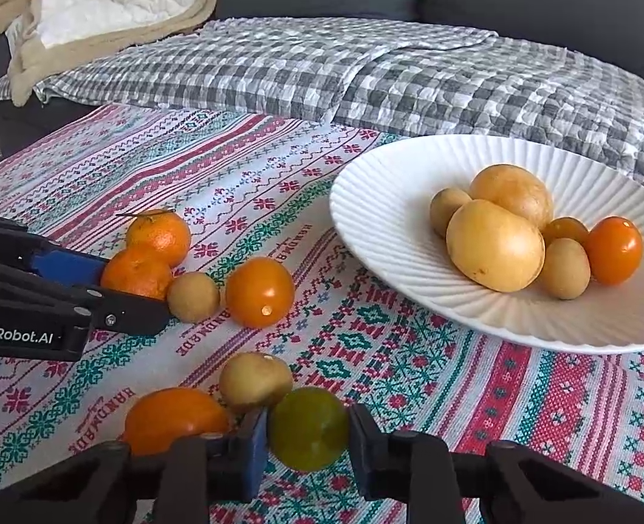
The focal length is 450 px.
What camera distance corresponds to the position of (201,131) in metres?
0.456

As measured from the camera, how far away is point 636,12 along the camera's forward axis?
0.545 m

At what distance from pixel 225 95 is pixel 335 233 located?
0.306 m

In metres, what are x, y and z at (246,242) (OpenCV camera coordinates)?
(-0.045, -0.012, 0.271)

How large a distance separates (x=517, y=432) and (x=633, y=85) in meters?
0.647

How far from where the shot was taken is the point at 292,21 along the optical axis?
88.7 centimetres

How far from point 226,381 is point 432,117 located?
306 millimetres

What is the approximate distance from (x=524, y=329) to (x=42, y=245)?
0.721 ft

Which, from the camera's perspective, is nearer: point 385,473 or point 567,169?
point 385,473

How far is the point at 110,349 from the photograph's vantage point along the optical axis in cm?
20.3

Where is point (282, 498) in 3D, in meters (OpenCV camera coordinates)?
(-0.013, 0.080, 0.138)

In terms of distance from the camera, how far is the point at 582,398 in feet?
0.520

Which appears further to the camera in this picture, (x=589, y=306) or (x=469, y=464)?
(x=589, y=306)

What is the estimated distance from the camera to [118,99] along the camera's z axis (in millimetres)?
608

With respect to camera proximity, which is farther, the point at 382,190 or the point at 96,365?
the point at 382,190

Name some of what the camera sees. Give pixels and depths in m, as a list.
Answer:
- beige blanket [79,14]: 1.000 m
- white plate [390,189]: 0.261 m
- green fruit [308,428]: 0.126 m

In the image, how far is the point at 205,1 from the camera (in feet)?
3.498

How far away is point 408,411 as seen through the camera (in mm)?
168
